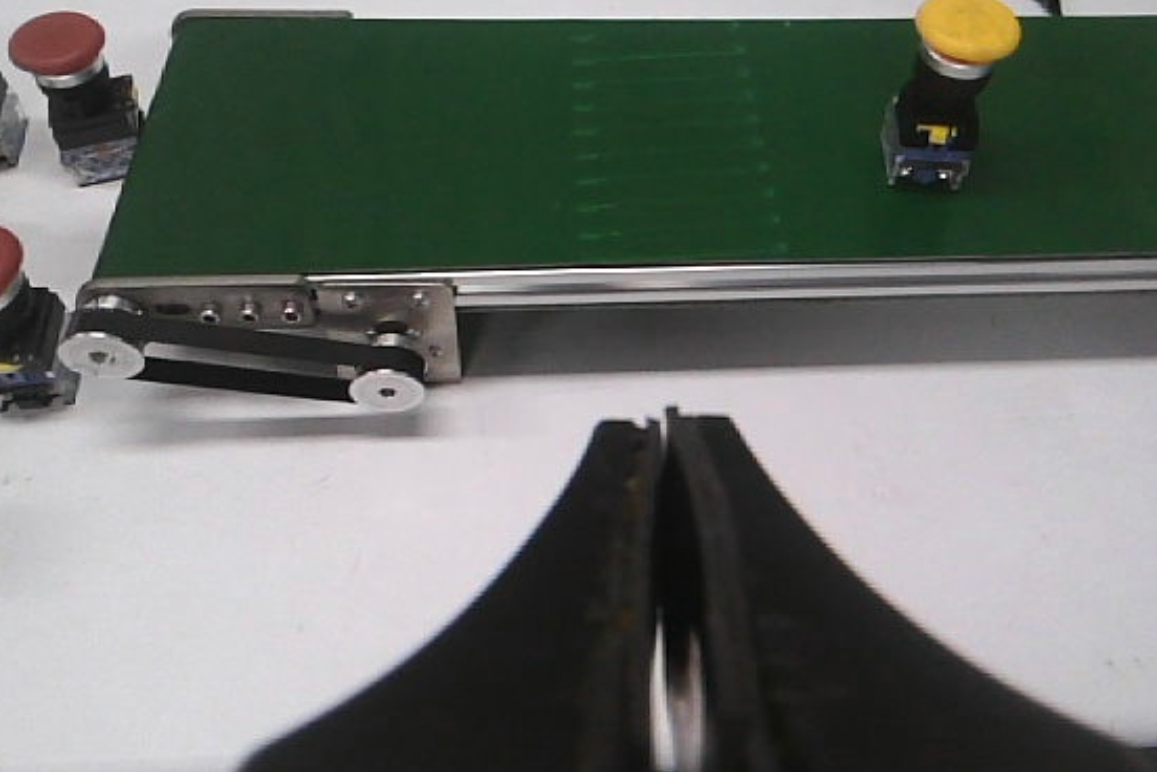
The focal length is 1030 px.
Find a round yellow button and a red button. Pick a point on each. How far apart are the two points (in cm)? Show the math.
Round yellow button: at (965, 24), depth ≈ 37.7 cm
Red button: at (57, 43), depth ≈ 44.1 cm
Offset across the image ≈ 36.7 cm
Depth offset = 44.1 - 37.7 = 6.4 cm
Distance = sqrt(offset across the image^2 + depth offset^2) = sqrt(36.7^2 + 6.4^2) = 37.3 cm
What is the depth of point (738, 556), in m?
0.088
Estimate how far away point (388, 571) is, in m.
0.378
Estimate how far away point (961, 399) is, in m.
0.440
